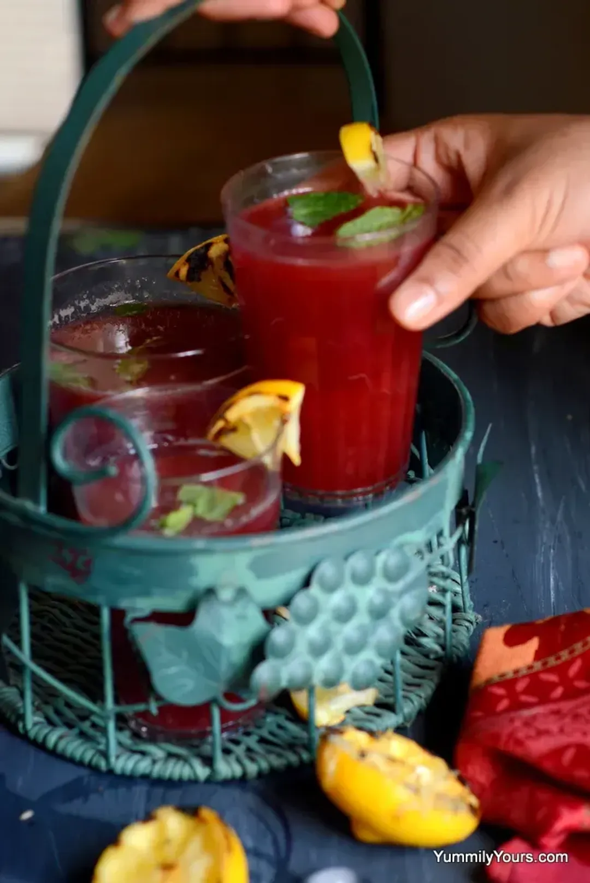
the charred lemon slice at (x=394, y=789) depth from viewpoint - 0.471 m
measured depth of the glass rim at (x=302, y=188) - 0.568 m
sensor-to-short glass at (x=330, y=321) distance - 0.524 m
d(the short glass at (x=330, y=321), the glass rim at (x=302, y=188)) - 0.070 m
